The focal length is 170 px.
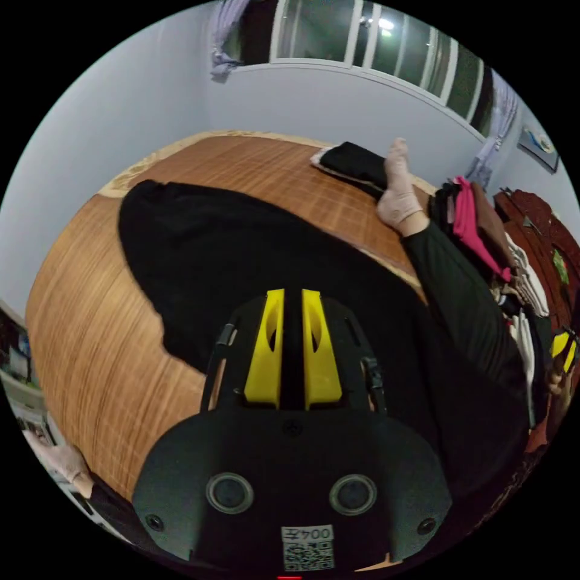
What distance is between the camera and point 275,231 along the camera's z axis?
1.182 feet

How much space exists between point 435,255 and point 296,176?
529 mm

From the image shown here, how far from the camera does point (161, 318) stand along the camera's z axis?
0.841 ft

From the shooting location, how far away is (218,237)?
0.345 m

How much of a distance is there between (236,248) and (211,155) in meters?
0.726

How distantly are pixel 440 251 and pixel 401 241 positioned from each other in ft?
0.423

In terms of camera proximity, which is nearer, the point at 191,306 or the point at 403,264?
the point at 191,306

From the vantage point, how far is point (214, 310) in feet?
0.920

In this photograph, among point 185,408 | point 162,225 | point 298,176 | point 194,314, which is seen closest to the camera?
point 185,408

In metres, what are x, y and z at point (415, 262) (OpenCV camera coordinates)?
(0.334, -0.089, 0.383)

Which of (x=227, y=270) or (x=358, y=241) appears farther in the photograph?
(x=358, y=241)

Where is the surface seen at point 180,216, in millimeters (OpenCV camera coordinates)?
(-296, -210, 369)

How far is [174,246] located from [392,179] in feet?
2.047

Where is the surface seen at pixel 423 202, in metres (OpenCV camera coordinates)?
(0.642, -0.455, 0.606)

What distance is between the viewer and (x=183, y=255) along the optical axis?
31.7cm

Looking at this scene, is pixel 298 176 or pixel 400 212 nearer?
pixel 400 212

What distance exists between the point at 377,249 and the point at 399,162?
296mm

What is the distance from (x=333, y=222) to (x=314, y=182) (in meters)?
0.235

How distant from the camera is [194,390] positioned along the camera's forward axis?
0.216 m

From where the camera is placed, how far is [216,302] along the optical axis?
0.932 feet

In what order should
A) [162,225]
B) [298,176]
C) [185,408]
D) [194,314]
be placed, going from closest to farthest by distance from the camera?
[185,408] < [194,314] < [162,225] < [298,176]

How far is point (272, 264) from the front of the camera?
324 millimetres

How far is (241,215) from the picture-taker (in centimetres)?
37.4
